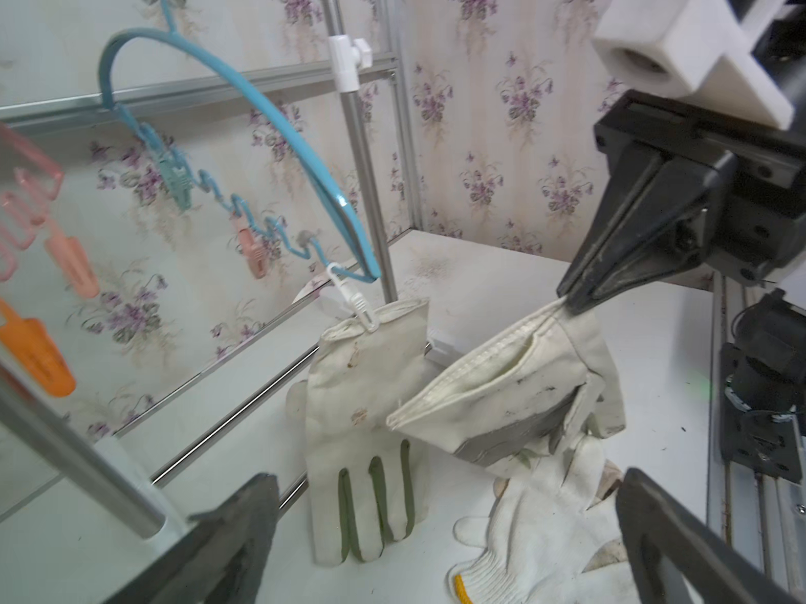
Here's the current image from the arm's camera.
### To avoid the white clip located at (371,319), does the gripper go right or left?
right

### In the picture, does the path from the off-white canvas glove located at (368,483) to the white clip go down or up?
up

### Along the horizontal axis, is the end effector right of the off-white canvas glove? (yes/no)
yes

